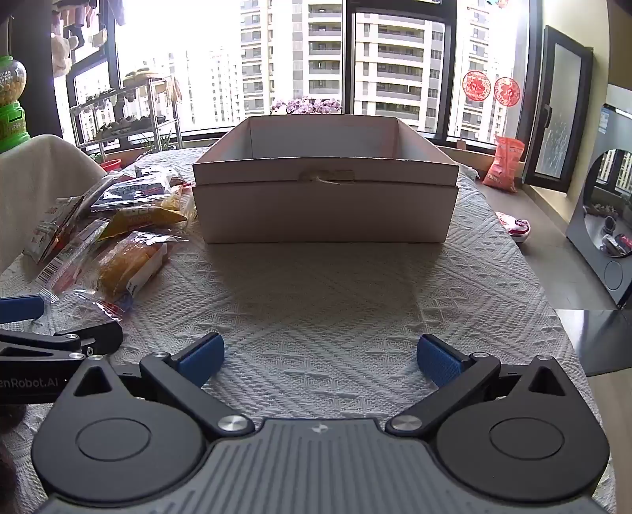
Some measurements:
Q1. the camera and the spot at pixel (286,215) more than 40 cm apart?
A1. No

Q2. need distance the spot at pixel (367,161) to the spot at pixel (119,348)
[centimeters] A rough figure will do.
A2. I get 21 cm.

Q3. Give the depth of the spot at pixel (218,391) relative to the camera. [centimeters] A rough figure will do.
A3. About 13 cm.

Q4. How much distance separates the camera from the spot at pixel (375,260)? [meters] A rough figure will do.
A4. Approximately 0.22 m.

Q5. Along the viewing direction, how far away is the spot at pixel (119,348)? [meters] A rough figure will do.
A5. The camera is 0.15 m from the spot at pixel (119,348).

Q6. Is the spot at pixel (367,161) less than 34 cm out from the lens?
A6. Yes

